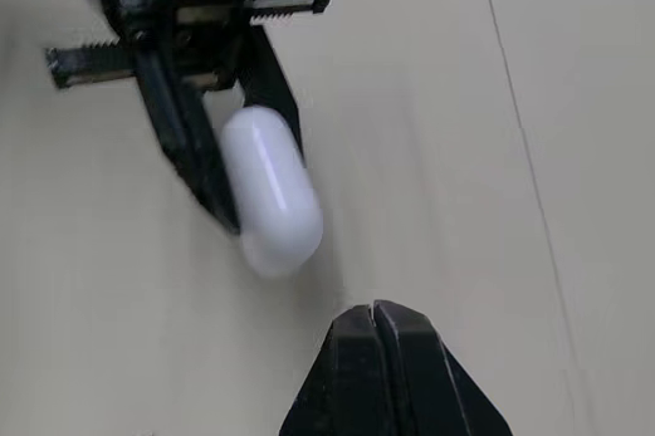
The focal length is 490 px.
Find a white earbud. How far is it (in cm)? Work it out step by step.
Location: (273, 190)
Edges: (255, 107), (290, 273)
Apparent size = sqrt((290 - 255)**2 + (273 - 107)**2) = 170 px
True size ~ 5.3 cm
Distance from the camera = focal length * true size / apparent size = 490 * 5.3 / 170 = 15.3 cm
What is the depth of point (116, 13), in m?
0.17
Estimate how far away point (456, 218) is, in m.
0.29
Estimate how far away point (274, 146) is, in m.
0.15
